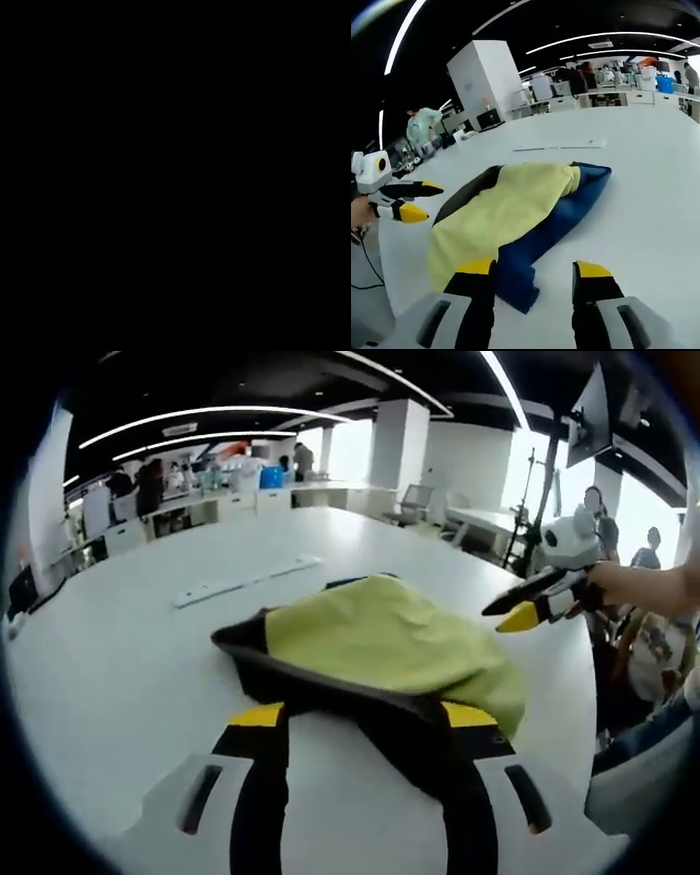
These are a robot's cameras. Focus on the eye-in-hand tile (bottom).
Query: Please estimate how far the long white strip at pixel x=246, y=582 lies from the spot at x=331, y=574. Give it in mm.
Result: About 157 millimetres, straight-line.
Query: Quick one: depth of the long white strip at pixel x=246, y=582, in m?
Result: About 0.372 metres from the camera.
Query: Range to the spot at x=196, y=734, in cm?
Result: It's about 14.6 centimetres away.
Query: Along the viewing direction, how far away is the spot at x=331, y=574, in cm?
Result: It's roughly 42.5 centimetres from the lens.
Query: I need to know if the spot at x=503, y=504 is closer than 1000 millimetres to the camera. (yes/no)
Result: no
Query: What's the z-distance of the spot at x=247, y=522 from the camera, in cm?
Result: The depth is 72.8 centimetres.
